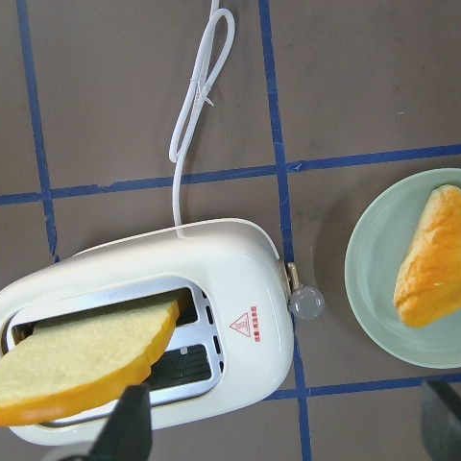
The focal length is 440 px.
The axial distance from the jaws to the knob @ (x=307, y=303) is 161 millimetres.
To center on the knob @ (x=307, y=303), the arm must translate right.
